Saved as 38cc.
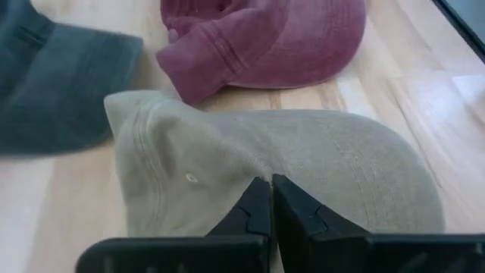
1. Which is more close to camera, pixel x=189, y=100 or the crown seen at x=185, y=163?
crown seen at x=185, y=163
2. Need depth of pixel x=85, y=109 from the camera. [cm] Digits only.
19.9
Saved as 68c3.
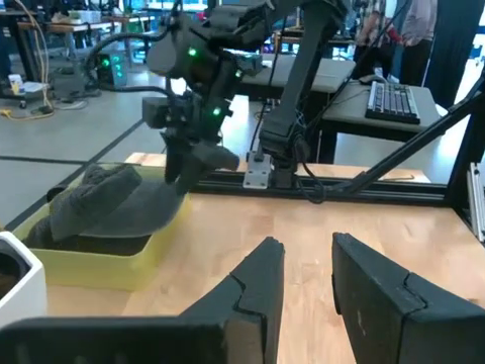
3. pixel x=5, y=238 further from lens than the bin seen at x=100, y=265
No.
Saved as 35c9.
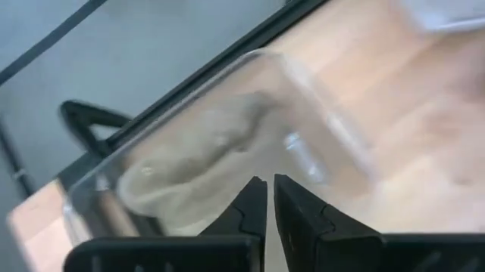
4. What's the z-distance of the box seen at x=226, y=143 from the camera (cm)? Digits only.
29.0
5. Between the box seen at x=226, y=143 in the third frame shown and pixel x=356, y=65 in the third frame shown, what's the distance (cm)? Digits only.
17.5
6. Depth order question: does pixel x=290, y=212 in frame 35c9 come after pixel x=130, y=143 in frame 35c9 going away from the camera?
No.
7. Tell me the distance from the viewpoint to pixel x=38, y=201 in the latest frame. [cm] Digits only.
33.4
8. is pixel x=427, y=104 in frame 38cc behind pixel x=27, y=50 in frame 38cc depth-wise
Yes.
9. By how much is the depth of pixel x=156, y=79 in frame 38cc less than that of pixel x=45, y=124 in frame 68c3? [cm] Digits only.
333.4
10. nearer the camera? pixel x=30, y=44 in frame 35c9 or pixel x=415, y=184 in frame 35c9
pixel x=415, y=184 in frame 35c9
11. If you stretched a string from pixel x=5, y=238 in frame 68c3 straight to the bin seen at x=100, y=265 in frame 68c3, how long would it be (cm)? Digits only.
12.4
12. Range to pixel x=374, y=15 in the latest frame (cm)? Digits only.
28.2
